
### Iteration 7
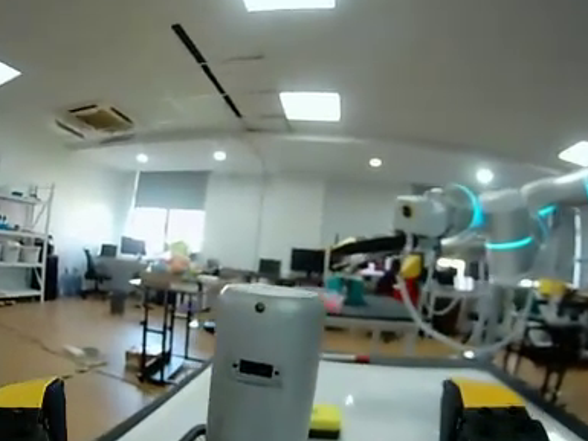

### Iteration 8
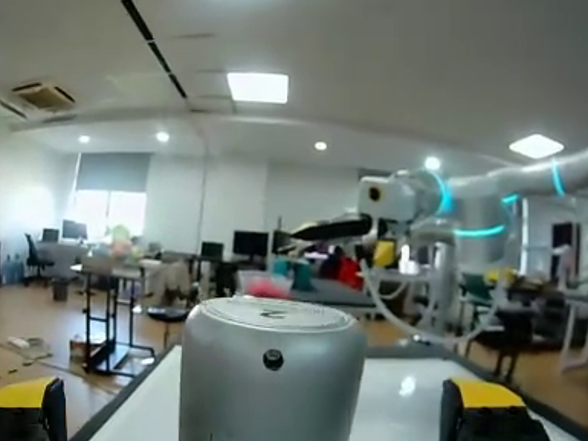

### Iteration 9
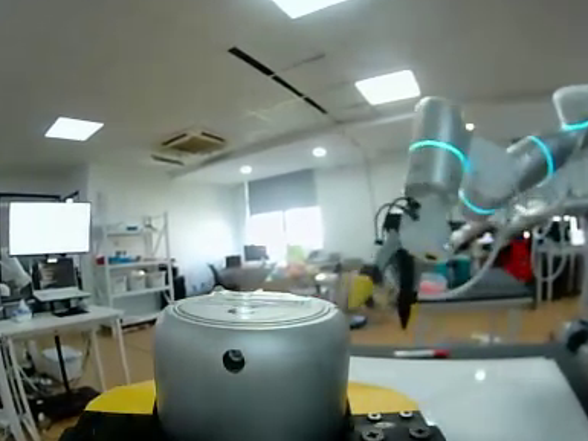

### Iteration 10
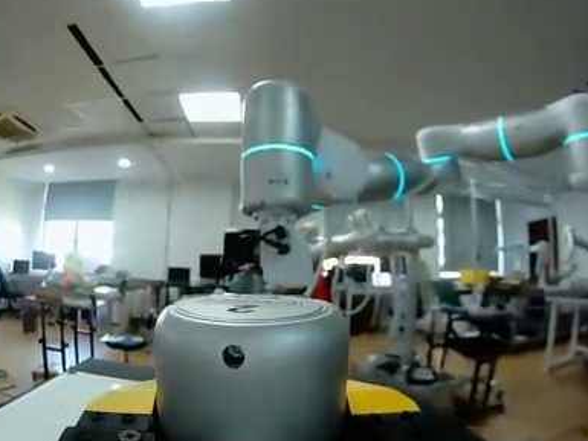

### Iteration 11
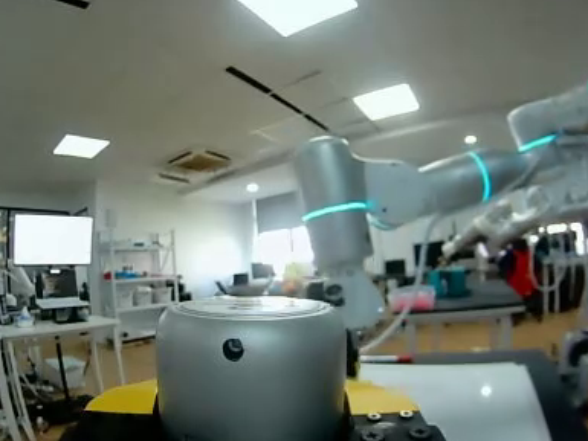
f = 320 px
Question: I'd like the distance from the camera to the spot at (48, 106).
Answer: about 7.3 ft

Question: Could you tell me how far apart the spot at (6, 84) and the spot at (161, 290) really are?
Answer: about 12.6 ft

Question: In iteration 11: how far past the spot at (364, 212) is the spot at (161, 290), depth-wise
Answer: about 14.1 ft

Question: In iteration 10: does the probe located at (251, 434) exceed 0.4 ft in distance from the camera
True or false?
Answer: false

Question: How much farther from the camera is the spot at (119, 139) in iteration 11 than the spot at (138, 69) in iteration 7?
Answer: 2.5 ft

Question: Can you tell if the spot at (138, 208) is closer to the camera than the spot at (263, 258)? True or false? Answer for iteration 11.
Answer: true

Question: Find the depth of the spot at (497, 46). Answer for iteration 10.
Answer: about 6.3 ft

